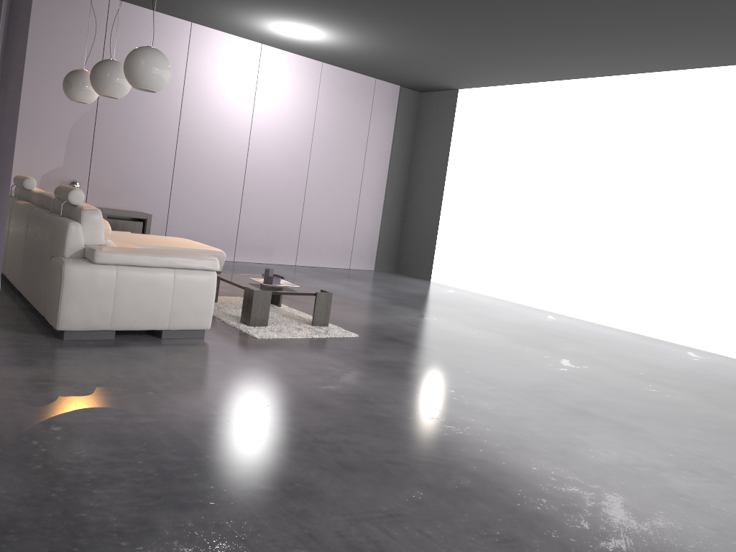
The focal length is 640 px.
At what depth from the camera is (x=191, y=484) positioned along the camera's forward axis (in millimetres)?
2094

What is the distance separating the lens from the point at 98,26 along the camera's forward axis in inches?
290

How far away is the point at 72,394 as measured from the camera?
9.08 feet

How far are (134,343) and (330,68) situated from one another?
648 cm

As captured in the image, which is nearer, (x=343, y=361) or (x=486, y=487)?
(x=486, y=487)

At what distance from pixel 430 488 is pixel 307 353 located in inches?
75.2

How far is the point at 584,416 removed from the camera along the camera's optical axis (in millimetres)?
3558

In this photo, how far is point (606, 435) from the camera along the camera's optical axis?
10.7 ft

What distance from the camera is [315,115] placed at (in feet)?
30.5

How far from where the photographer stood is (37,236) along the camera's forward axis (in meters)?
4.09

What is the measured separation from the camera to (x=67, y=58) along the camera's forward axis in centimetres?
723

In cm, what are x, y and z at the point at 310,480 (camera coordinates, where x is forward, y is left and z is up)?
(225, 20, -83)

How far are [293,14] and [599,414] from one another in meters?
5.35

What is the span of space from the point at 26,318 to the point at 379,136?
6.83m

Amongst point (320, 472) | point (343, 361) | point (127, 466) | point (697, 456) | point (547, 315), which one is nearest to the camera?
point (127, 466)

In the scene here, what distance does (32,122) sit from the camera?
279 inches

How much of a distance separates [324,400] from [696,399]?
275 centimetres

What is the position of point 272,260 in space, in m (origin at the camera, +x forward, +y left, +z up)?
(9.18, 1.37, -0.23)

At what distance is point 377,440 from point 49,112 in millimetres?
6206

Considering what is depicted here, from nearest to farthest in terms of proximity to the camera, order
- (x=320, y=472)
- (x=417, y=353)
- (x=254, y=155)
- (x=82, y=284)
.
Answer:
(x=320, y=472), (x=82, y=284), (x=417, y=353), (x=254, y=155)

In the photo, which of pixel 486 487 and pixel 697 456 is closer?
pixel 486 487

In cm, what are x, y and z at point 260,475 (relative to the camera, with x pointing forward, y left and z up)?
(224, 38, -81)

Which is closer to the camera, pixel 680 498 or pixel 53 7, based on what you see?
pixel 680 498
